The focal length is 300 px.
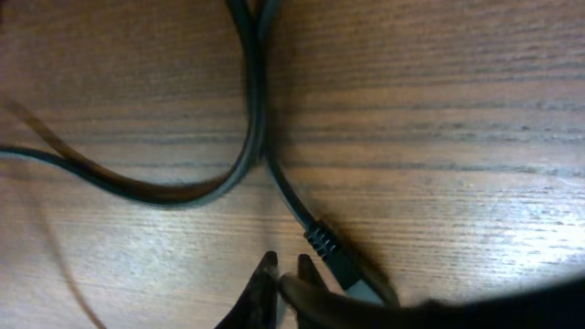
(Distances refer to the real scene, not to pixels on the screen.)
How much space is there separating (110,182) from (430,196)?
143 mm

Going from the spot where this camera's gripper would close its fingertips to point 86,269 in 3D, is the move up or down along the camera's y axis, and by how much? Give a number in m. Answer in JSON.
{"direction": "down", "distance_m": 0.029}

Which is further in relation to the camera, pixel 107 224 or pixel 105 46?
pixel 107 224

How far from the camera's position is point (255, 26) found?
0.099m

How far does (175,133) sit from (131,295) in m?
0.114

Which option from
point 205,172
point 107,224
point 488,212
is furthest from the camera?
point 107,224

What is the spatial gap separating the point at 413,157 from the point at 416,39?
0.122 ft

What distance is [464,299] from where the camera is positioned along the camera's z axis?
11.4 cm

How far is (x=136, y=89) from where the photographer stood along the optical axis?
12.2 centimetres

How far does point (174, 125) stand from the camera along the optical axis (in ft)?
0.403

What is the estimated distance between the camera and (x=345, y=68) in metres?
0.096

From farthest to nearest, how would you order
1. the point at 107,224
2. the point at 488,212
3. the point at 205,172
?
1. the point at 107,224
2. the point at 205,172
3. the point at 488,212

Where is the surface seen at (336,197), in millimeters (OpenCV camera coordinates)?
(18, 13, 114)

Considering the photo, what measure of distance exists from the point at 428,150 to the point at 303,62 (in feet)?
0.166

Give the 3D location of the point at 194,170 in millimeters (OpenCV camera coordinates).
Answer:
(-41, 3, 128)

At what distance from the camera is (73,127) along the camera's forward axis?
13.9cm

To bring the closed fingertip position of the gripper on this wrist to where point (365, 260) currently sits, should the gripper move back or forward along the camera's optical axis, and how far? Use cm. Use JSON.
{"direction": "forward", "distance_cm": 2.5}

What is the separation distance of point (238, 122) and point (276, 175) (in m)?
0.026

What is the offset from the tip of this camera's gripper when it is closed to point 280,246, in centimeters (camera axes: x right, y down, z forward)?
(-0.4, 0.2, 3.5)

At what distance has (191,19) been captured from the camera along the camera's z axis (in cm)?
10.4

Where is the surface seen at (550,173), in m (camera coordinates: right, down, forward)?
(0.080, 0.003, 0.090)

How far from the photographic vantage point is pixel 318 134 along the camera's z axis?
107mm

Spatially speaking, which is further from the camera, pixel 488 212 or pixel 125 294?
pixel 125 294

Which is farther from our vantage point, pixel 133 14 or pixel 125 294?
pixel 125 294

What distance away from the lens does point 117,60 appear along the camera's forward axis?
0.119 m

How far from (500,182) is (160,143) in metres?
0.129

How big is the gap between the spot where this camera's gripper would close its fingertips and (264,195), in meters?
0.037
